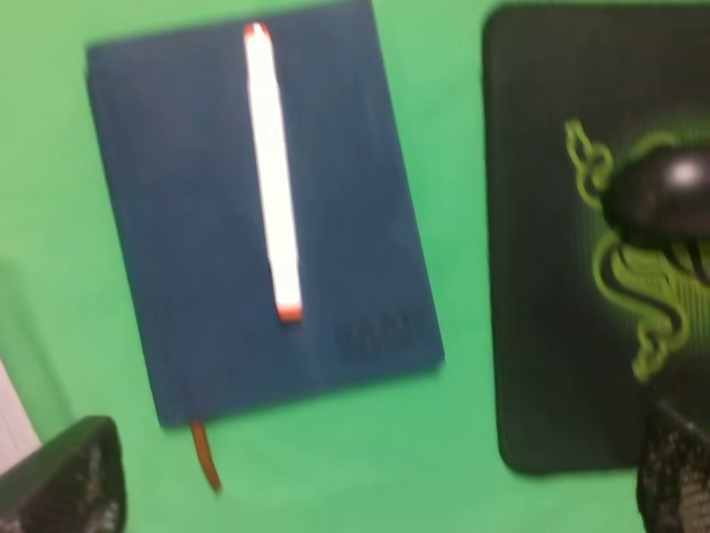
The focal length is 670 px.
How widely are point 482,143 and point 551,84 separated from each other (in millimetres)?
54

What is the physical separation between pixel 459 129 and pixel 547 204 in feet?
0.222

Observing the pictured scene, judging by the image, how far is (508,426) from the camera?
0.390 meters

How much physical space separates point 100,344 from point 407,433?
17.9 cm

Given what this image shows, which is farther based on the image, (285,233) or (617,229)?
(617,229)

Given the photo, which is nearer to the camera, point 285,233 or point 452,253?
point 285,233

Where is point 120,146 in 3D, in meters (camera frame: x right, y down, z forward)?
(-0.126, -0.065, 0.362)

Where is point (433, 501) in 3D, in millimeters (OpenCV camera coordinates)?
(43, 133, 389)

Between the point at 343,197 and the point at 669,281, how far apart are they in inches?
7.86

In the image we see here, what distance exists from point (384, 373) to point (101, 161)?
0.641ft

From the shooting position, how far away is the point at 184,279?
362 millimetres

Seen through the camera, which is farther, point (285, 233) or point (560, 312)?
point (560, 312)

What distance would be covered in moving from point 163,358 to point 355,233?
122mm

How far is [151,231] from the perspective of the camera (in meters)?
0.362

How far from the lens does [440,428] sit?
390mm

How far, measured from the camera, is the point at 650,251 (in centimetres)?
40.2

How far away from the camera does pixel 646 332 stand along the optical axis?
399 mm

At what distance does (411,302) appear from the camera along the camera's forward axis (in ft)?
1.223

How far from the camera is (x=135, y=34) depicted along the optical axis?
0.378 meters

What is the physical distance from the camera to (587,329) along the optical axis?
1.300 ft

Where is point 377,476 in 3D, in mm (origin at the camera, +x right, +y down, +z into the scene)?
(11, 119, 386)
